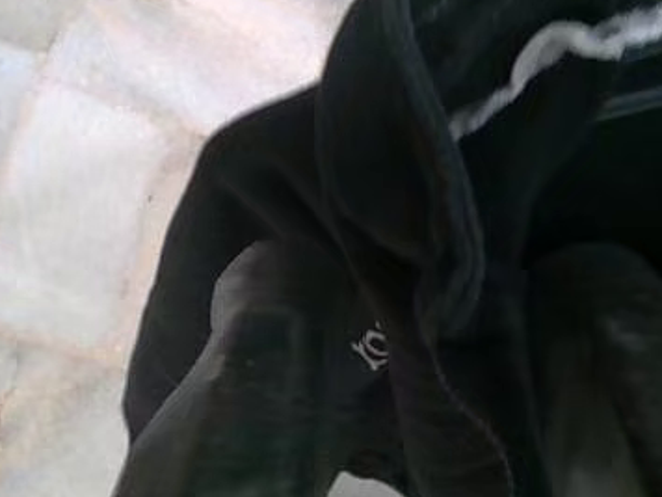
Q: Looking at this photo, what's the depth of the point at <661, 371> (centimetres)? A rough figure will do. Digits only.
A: 6
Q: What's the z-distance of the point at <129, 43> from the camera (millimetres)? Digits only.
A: 825
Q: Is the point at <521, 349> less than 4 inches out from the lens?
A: Yes.
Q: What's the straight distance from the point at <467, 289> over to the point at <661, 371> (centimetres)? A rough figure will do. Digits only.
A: 2
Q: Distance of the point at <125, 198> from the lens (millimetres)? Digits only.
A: 764
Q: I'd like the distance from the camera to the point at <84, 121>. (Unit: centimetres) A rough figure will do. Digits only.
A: 79
